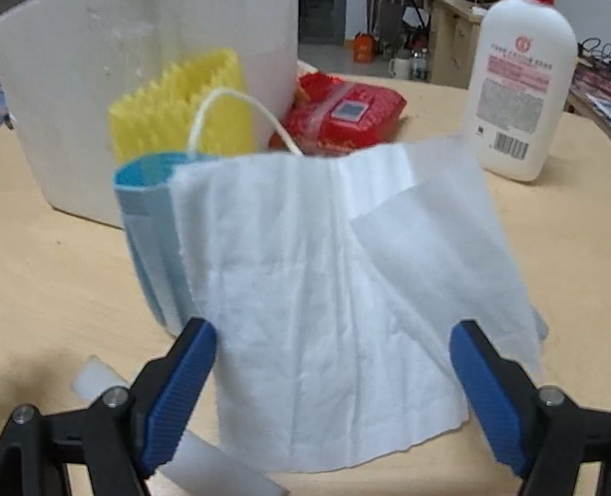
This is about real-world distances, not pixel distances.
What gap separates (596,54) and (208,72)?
60.43 inches

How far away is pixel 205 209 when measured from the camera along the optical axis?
0.11m

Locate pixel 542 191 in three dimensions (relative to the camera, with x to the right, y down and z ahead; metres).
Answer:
(0.193, -0.044, 0.246)

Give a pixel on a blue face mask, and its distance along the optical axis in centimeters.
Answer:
(149, 227), 10.6 centimeters

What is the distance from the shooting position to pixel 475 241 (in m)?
0.11

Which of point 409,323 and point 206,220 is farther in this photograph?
point 409,323

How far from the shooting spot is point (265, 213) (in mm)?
113

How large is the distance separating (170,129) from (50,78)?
0.12 m

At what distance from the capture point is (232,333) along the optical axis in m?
0.12

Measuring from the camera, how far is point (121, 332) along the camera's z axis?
0.549 ft

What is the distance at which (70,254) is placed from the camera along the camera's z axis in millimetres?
208

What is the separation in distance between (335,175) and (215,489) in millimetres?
126

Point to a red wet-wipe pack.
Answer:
(343,113)

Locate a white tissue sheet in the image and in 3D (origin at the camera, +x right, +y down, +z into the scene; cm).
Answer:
(349, 292), at (1.5, 1.6, 12.6)

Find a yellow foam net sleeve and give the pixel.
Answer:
(185,104)

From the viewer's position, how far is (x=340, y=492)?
0.11 meters

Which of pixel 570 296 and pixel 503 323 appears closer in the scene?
pixel 503 323

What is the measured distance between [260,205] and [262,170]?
1.1 cm

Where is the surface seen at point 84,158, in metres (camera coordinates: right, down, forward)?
(-0.135, -0.052, 0.184)

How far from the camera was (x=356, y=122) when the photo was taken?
24.6 cm

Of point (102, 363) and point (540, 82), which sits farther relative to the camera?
point (540, 82)
